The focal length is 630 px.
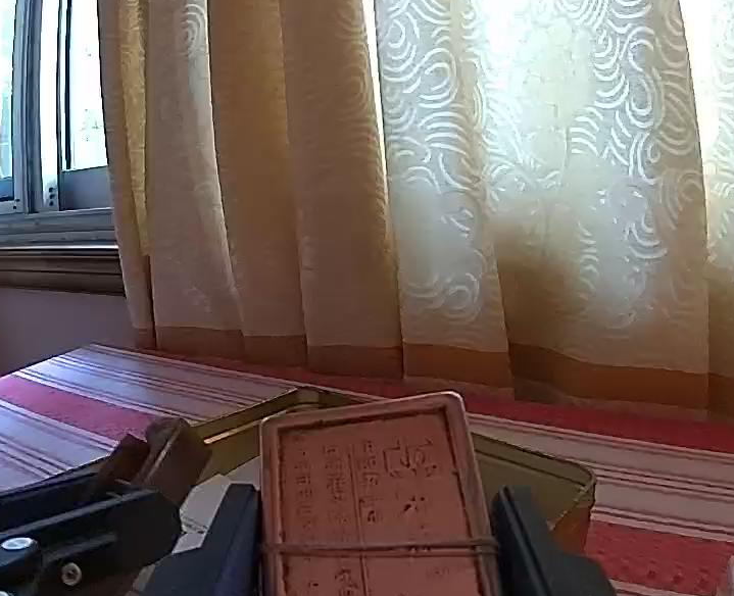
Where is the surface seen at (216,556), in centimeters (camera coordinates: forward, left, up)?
(9.1, 2.4, -4.0)

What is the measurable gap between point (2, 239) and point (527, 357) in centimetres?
80.0

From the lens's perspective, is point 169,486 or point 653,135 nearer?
point 169,486

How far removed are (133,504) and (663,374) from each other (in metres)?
0.415

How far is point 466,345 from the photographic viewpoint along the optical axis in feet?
1.648

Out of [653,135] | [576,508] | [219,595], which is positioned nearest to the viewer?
[219,595]

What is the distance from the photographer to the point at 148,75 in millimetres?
576

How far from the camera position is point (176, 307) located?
63.3 centimetres

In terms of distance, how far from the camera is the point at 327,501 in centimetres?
11.1

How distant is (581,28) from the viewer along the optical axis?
409 mm

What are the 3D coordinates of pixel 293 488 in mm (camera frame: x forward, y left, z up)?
(114, 14, -36)

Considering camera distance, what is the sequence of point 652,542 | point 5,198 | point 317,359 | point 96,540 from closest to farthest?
point 96,540, point 652,542, point 317,359, point 5,198

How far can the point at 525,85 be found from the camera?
47.5 cm

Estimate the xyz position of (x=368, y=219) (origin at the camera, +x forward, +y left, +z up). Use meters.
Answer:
(0.511, -0.001, 0.064)

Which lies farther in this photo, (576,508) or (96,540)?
(576,508)

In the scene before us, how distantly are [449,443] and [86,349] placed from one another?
64.3 cm

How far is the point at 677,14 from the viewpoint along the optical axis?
0.370m

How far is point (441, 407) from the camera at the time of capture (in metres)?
0.123

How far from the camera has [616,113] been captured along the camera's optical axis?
1.327 ft

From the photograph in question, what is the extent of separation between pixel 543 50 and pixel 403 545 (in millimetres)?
436

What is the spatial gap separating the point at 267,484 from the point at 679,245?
386 millimetres

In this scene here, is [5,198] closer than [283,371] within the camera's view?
No

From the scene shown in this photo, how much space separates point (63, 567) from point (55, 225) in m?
0.861
